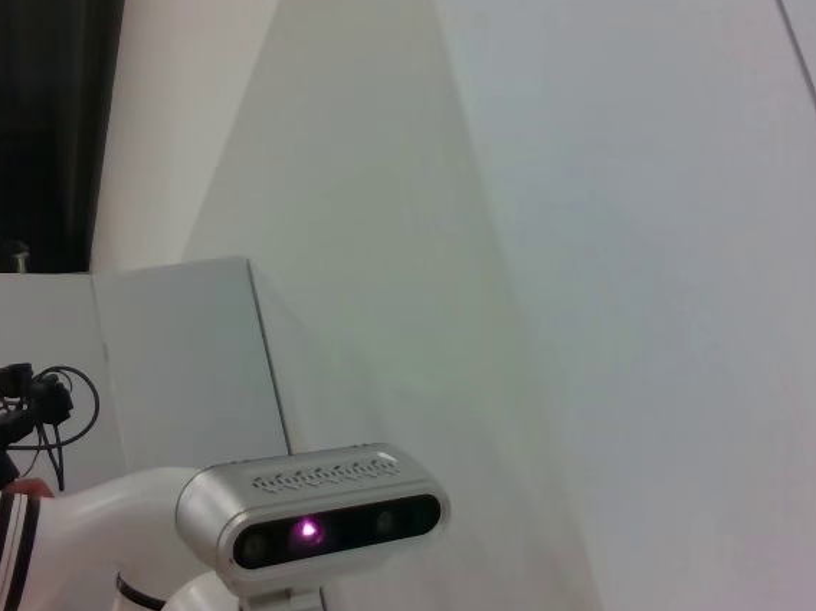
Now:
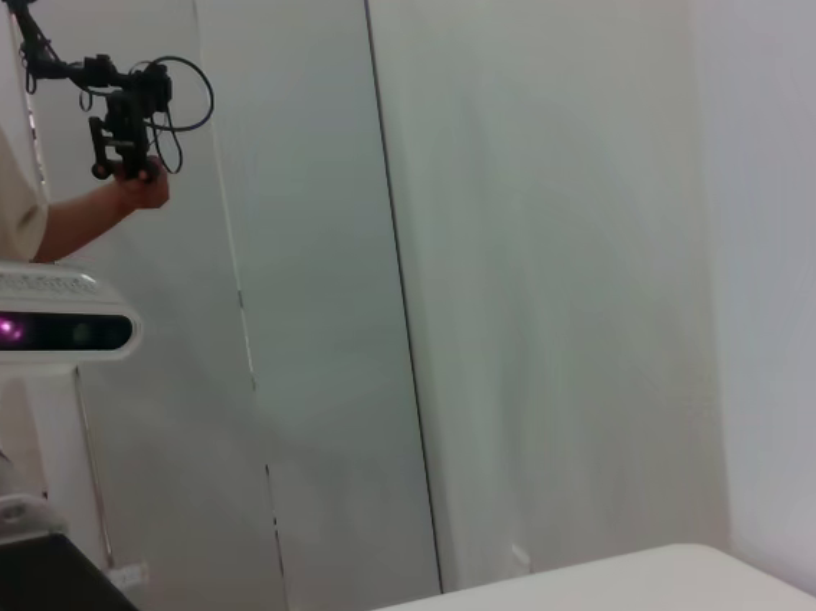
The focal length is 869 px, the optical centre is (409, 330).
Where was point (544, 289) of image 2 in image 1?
[455, 571]
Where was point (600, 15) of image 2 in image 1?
[464, 332]
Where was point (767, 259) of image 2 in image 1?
[621, 514]
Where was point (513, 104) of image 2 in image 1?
[404, 407]
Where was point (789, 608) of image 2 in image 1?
out of view
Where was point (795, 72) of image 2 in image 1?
[607, 369]
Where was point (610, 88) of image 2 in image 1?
[482, 388]
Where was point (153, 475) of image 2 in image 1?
out of view
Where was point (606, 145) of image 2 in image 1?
[487, 435]
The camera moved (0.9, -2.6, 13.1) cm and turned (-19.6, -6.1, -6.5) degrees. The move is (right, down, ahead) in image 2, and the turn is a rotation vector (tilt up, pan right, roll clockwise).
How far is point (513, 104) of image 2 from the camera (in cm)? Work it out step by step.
Match in image 1: (404, 407)
Lens distortion: small
Corrected for the turn = (404, 407) rotated by (19.6, 6.1, 6.5) degrees = (507, 109)
Shift in x = 507 - 513 = -6 px, too small to triangulate
Estimated depth ≈ 126.7 cm
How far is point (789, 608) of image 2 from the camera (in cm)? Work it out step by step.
Match in image 1: out of view, so can't triangulate
Estimated depth ≈ 62.4 cm
